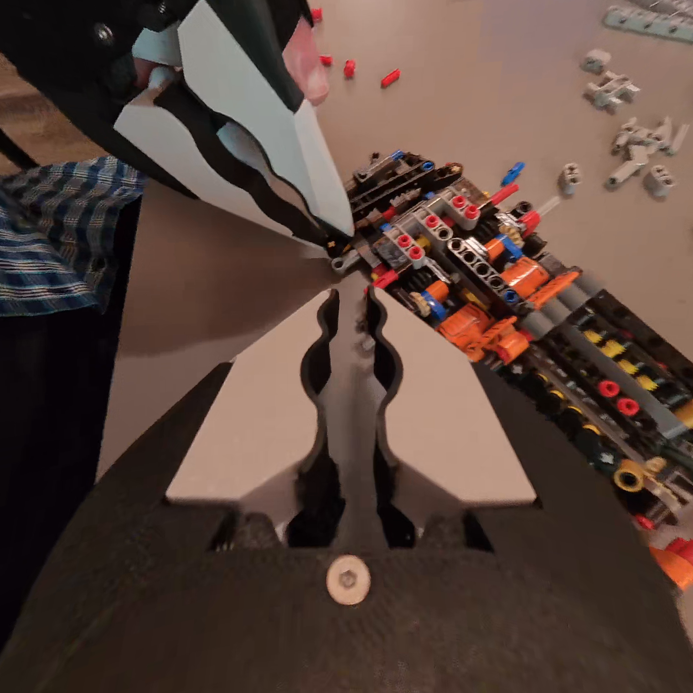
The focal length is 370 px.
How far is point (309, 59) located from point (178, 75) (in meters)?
0.056

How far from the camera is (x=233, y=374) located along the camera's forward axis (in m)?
0.091

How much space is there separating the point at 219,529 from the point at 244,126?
0.448 ft

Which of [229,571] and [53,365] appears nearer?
[229,571]

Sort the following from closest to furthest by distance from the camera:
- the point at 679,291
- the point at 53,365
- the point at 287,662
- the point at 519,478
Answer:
the point at 287,662 → the point at 519,478 → the point at 679,291 → the point at 53,365

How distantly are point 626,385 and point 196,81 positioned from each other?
0.622 feet

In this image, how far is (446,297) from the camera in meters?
0.169

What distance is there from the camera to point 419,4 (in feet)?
0.889

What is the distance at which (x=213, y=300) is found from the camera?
0.653 feet

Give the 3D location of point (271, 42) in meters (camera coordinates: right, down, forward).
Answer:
(-0.025, -0.098, 0.113)

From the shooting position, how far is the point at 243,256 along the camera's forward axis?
0.678 ft

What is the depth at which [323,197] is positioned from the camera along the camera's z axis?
0.521 ft

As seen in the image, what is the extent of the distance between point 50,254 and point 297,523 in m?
0.238

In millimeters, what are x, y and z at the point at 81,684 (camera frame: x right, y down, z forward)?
(-29, 37, 43)

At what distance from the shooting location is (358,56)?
0.256m

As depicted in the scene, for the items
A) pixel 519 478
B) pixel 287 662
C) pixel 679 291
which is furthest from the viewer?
pixel 679 291

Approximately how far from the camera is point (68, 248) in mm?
281

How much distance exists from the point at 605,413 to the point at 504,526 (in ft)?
0.340

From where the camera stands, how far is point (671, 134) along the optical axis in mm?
209

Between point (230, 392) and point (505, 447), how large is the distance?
2.36 inches

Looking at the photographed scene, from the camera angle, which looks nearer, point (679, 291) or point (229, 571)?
point (229, 571)

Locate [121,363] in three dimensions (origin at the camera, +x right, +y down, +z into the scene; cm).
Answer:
(-11.5, 0.8, 19.0)
